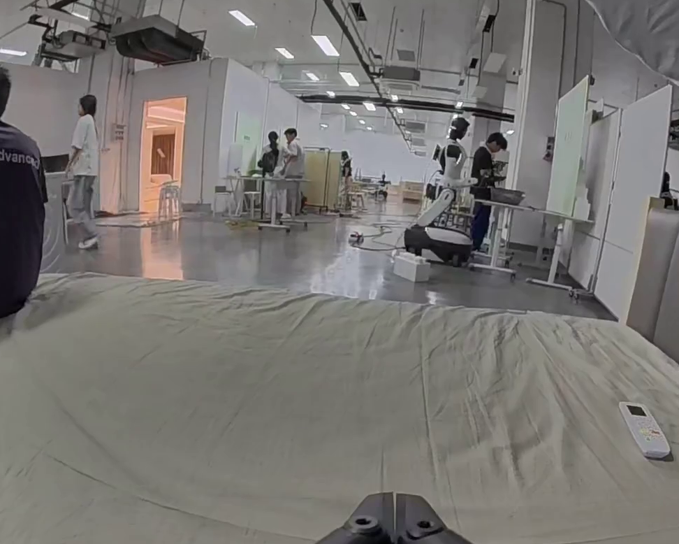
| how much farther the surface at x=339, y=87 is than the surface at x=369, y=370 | 6.71 meters. |
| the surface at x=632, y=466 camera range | 0.37 meters. |
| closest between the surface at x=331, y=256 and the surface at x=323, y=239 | The surface at x=331, y=256. |
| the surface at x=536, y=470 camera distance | 0.38 meters. |
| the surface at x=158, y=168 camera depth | 7.27 meters. |
